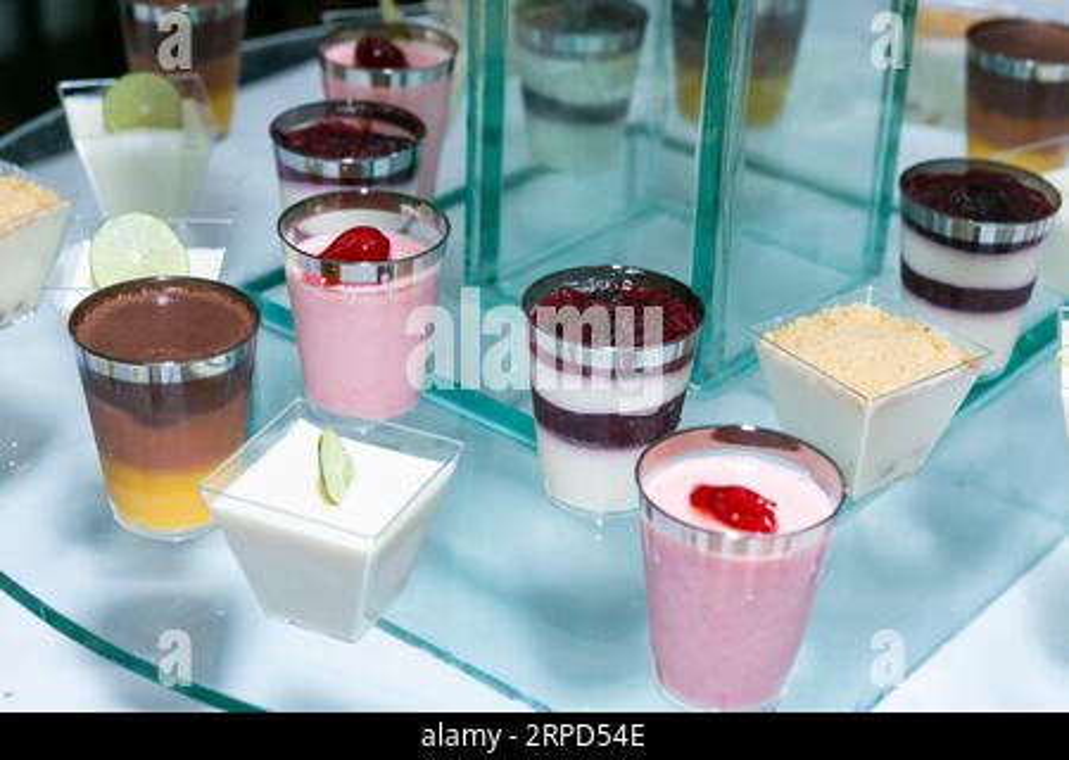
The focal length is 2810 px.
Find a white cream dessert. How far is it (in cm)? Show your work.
Location: (329, 535)
Endpoints: (231, 547), (440, 497)
Size in pixels = sqrt((440 - 231)^2 + (547 - 497)^2) = 215 px
True size ≈ 6.2 cm
Distance = focal length * true size / size in pixels = 2810 * 6.2 / 215 = 81.0 cm
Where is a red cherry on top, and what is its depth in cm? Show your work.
Location: (735, 507)
Endpoints: (692, 492), (775, 521)
Size in pixels = sqrt((775 - 692)^2 + (521 - 492)^2) = 88 px
True size ≈ 2.5 cm
Distance = focal length * true size / size in pixels = 2810 * 2.5 / 88 = 79.8 cm
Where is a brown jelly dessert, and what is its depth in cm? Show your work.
Location: (165, 393)
Endpoints: (157, 535), (172, 279)
Size in pixels = sqrt((172 - 157)^2 + (535 - 279)^2) = 256 px
True size ≈ 7.8 cm
Distance = focal length * true size / size in pixels = 2810 * 7.8 / 256 = 85.6 cm
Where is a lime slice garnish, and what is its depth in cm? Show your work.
Location: (136, 250)
Endpoints: (91, 252), (184, 248)
Size in pixels = sqrt((184 - 91)^2 + (252 - 248)^2) = 93 px
True size ≈ 3.1 cm
Distance = focal length * true size / size in pixels = 2810 * 3.1 / 93 = 93.7 cm
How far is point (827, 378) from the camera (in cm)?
86.1
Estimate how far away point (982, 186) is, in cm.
94.3
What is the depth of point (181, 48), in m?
1.090
